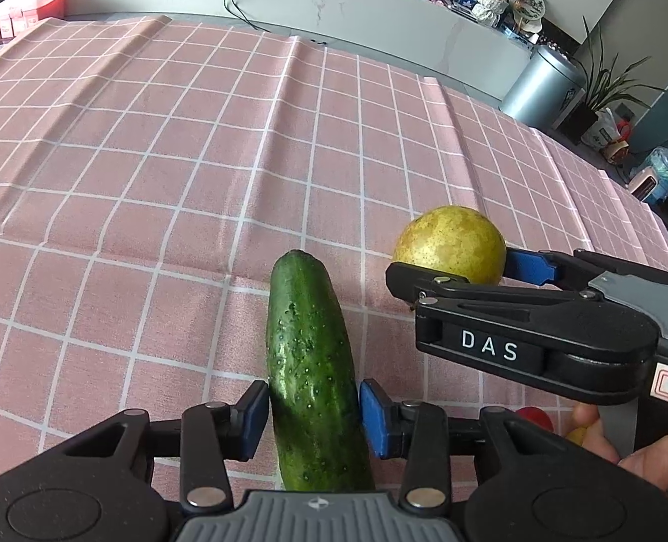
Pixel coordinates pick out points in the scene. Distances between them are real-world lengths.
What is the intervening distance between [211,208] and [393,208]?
12.5 cm

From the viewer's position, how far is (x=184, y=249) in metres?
0.195

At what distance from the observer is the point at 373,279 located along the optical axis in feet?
0.735

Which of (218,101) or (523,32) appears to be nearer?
(218,101)

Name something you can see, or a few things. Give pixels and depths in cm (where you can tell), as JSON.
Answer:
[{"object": "fruit", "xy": [450, 244], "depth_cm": 18.6}, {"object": "cucumber", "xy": [314, 366], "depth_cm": 13.2}, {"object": "pink checked cloth", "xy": [141, 166], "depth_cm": 21.7}, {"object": "red tomato", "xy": [533, 419]}]

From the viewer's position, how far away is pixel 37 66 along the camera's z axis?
249 mm

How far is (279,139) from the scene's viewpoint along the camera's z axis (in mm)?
266

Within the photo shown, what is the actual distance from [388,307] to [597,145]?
232.1 centimetres

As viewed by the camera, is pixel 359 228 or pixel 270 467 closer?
pixel 270 467

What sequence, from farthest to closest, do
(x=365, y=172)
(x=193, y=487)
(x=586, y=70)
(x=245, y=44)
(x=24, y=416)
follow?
1. (x=586, y=70)
2. (x=245, y=44)
3. (x=365, y=172)
4. (x=24, y=416)
5. (x=193, y=487)

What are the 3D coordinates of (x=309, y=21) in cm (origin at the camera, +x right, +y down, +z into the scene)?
(-8.5, -102.1, 127.6)

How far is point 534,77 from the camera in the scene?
49.29 inches

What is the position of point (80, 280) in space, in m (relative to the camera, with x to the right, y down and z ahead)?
(-0.134, 0.002, 0.166)

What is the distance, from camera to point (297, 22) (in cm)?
127.4

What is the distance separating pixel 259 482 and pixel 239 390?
45 mm

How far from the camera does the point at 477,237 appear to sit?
0.187 meters

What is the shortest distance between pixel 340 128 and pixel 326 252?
0.132 metres

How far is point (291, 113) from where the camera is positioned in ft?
0.953
